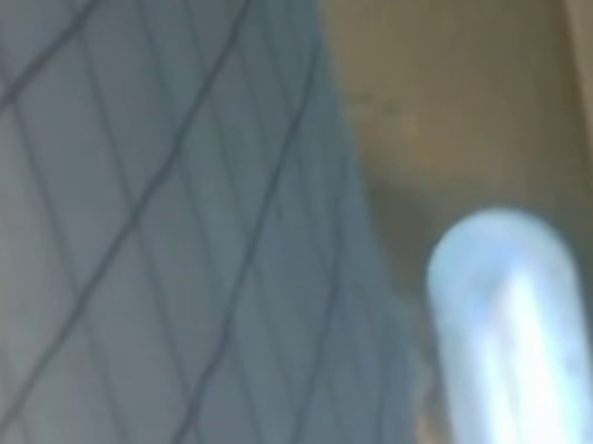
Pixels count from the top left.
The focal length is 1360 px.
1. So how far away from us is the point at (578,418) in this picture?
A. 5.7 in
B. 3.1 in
A
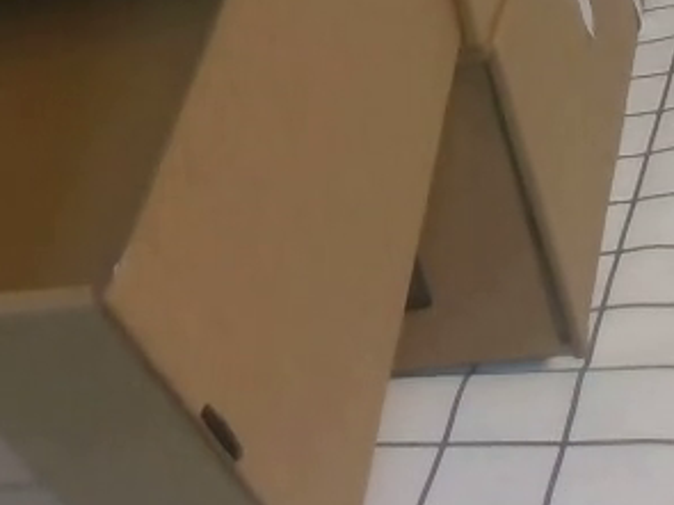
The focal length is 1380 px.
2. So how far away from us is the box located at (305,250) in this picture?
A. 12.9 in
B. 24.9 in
A
